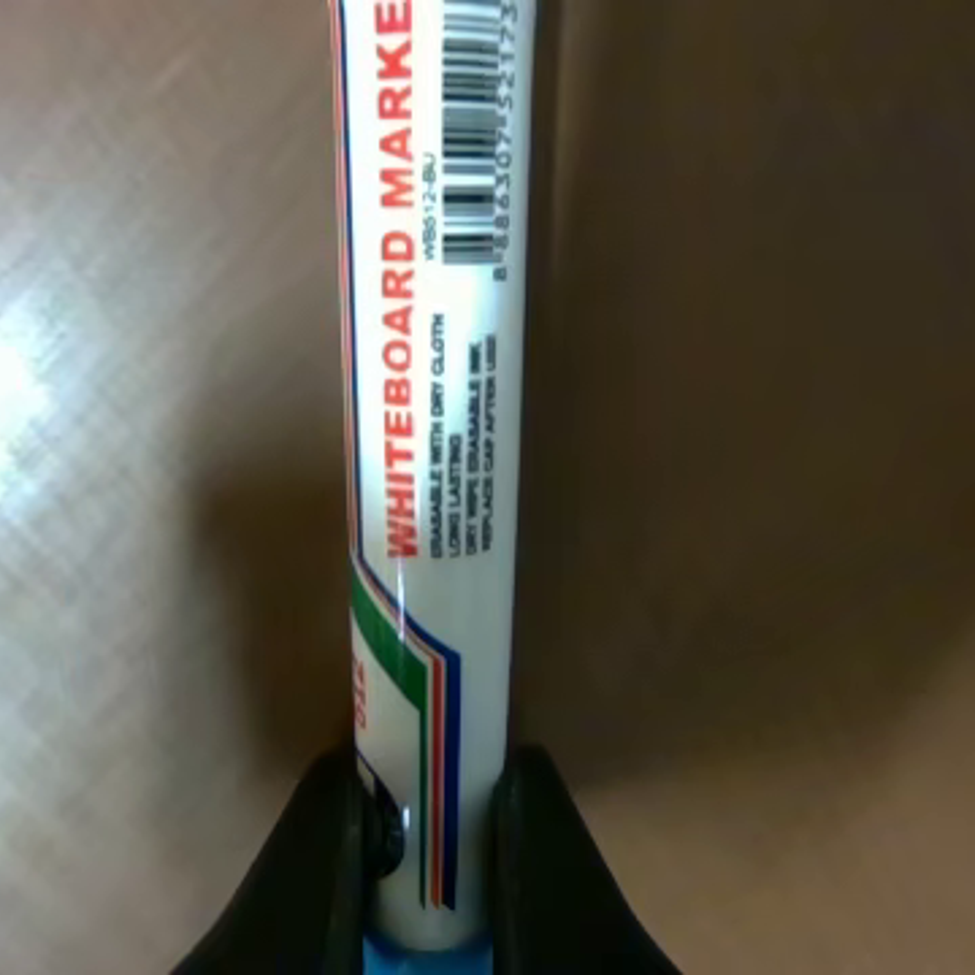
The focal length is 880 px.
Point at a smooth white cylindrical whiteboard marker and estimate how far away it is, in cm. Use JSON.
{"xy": [434, 55], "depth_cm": 6.1}
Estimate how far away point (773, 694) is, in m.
0.101
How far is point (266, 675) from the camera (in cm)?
9.4
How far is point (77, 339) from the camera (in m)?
0.081
